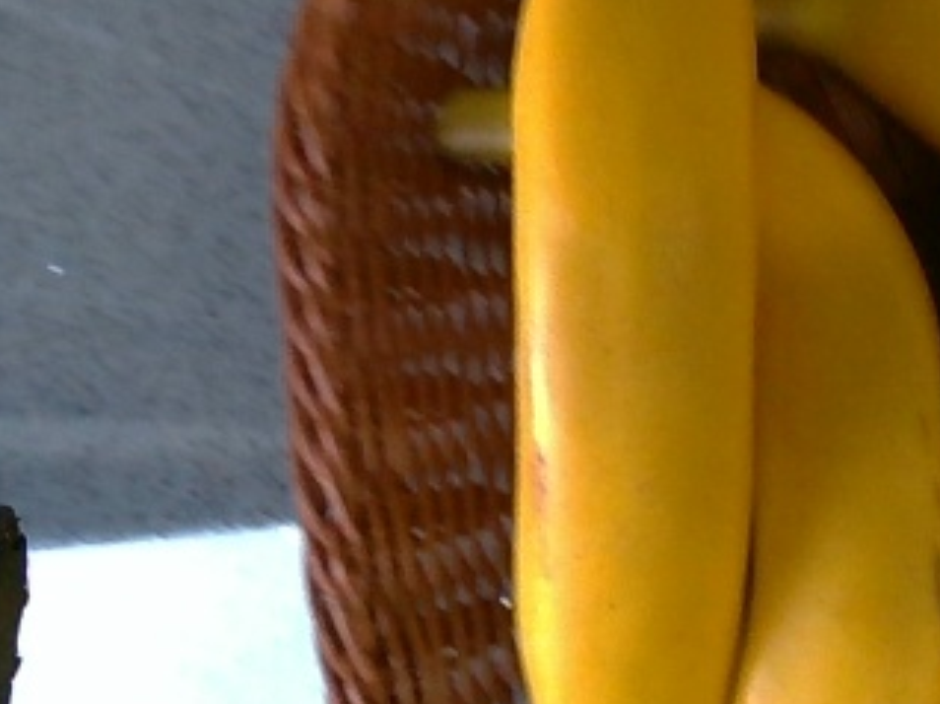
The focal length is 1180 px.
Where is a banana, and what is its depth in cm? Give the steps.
Location: (637, 63)
Edge pixels: (518, 343), (752, 343)
Apparent size = 752 - 518 = 234 px
True size: about 3.3 cm
Depth = focal length * true size / apparent size = 1180 * 3.3 / 234 = 16.6 cm
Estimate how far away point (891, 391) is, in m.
0.18
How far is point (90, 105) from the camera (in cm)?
39.5
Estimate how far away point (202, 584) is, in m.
0.34
